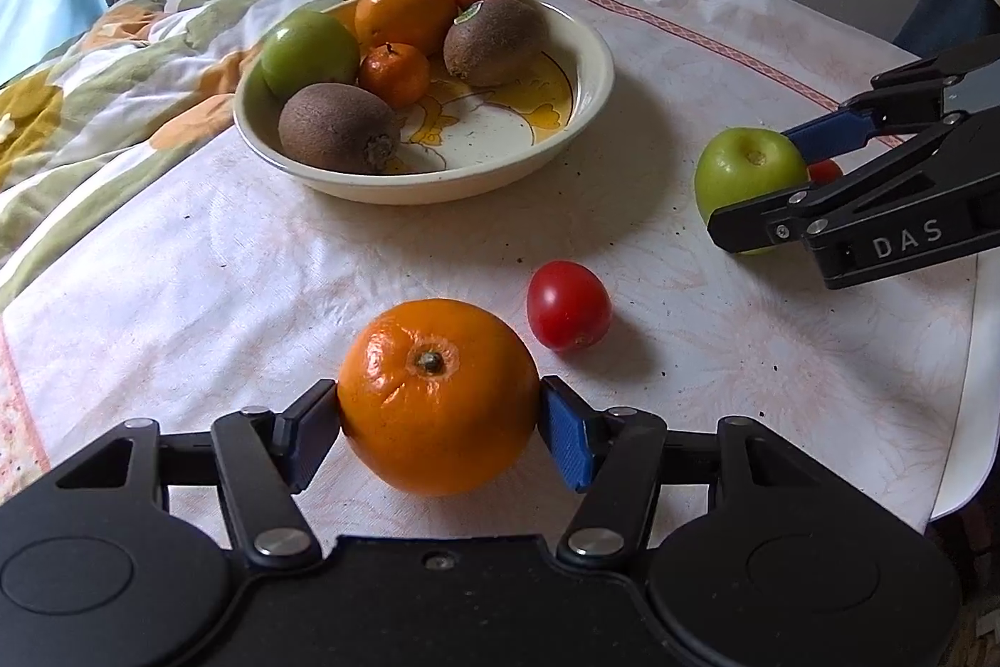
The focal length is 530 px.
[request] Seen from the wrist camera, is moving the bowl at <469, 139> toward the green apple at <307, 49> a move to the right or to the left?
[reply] Left
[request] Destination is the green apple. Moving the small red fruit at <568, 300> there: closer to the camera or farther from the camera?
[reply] Farther
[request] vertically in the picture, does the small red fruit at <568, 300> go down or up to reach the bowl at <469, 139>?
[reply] Up
